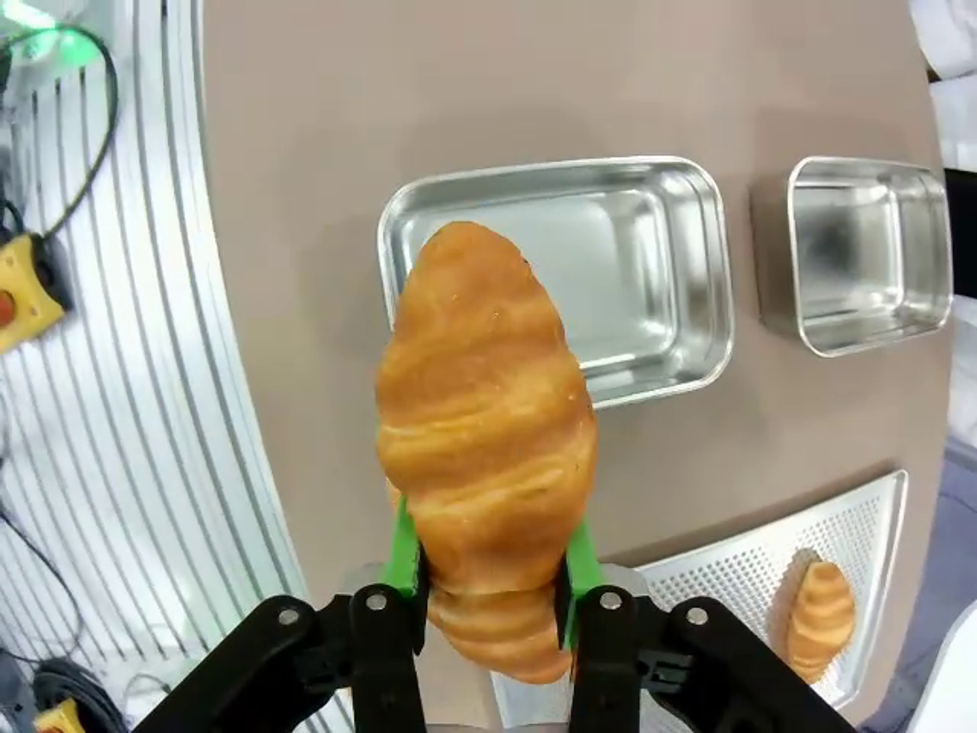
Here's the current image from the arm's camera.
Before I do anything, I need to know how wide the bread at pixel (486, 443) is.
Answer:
49 mm
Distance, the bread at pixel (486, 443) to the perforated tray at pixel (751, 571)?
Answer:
387 mm
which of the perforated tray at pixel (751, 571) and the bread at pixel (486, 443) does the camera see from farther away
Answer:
the perforated tray
